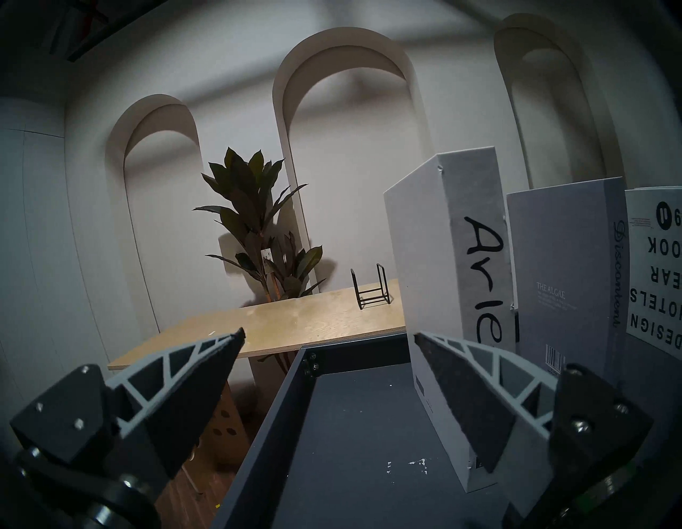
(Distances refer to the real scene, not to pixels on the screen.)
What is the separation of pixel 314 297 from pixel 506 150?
1288 mm

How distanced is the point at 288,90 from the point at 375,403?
69.96 inches

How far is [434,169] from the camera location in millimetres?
159

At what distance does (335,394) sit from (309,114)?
1614 mm

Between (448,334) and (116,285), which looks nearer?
(448,334)

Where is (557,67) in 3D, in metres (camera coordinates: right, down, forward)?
(1.510, -1.328, 1.308)

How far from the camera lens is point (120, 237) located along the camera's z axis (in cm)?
162.1

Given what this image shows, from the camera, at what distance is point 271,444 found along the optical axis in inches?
9.51

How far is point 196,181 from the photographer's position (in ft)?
5.390

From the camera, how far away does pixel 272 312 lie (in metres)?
1.173

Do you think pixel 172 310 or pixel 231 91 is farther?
pixel 172 310

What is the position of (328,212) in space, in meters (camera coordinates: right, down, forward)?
(-0.044, -0.316, 1.607)

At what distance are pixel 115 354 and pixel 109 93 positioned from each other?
191.9cm

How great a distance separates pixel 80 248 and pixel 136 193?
59.2cm

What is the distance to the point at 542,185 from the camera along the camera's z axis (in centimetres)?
144.5

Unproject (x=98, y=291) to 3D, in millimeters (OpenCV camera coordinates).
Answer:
(-1720, 205, 1627)

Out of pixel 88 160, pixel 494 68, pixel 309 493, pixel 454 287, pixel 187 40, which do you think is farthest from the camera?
pixel 88 160

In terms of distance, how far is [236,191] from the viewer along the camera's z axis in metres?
1.152

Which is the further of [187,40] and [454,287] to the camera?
[187,40]

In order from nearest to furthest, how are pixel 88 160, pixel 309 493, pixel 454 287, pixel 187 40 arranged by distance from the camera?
pixel 454 287, pixel 309 493, pixel 187 40, pixel 88 160

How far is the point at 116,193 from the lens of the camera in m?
1.618

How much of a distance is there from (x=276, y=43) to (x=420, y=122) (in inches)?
37.31

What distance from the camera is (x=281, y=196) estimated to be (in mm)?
1369
